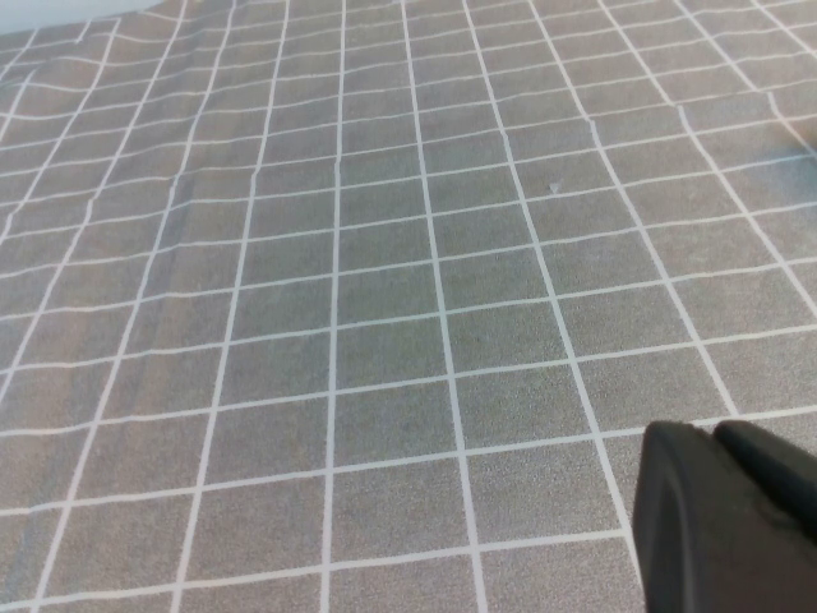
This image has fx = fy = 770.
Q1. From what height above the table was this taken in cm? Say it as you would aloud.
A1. Twenty-two centimetres.

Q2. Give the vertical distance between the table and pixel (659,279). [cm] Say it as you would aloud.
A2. Zero centimetres.

